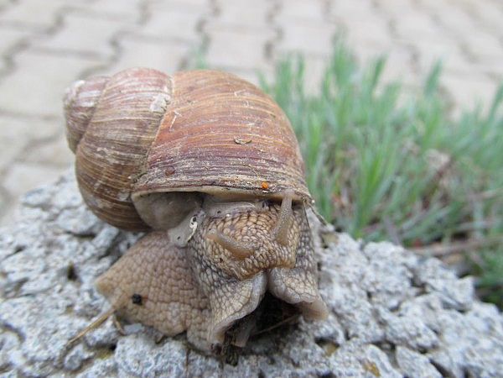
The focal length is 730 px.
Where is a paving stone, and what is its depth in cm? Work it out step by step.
Pixel: (149, 55)
Edges: (94, 72), (196, 49)
Apparent size = sqrt((196 - 94)^2 + (72 - 49)^2) = 105 px
True size ≈ 18.0 cm
Distance from the camera = focal length * true size / apparent size = 730 * 18.0 / 105 = 125.1 cm
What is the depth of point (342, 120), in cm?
83.2
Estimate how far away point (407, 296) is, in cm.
67.3
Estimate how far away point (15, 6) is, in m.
1.39
